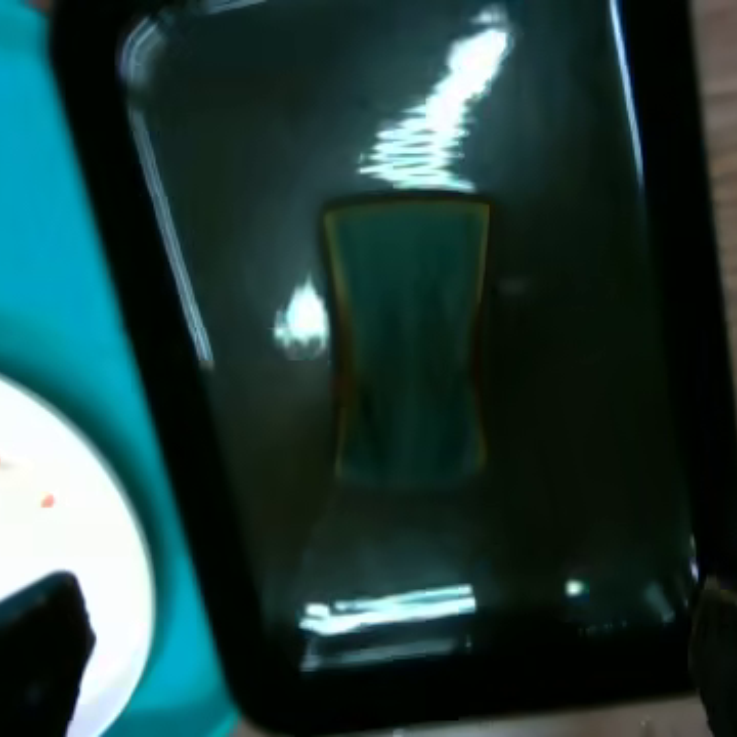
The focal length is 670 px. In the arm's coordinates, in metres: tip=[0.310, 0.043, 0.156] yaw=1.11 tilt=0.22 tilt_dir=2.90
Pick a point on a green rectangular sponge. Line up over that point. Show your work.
Green rectangular sponge: pixel (404, 340)
Spot straight below the gripper: (409, 372)
Gap right in the image ≈ -0.003 m
Gap up in the image ≈ 0.012 m
Image right, in the arm's axes = (cos(yaw), sin(yaw)) = (cos(1.11), sin(1.11)) = (0.445, 0.896)
Image up, in the arm's axes = (-sin(yaw), cos(yaw)) = (-0.896, 0.445)
Move = gap right × image right + gap up × image up = -0.003 × (0.445, 0.896) + 0.012 × (-0.896, 0.445) = (-0.012, 0.003) m
Goal = tip + move = (0.310, 0.043) + (-0.012, 0.003) = (0.298, 0.046) m
Length of the move = √((-0.012)² + 0.003²) = 0.012 m
Lined up to begin with (within 0.02 m)? 0.012 < 0.02, so yes
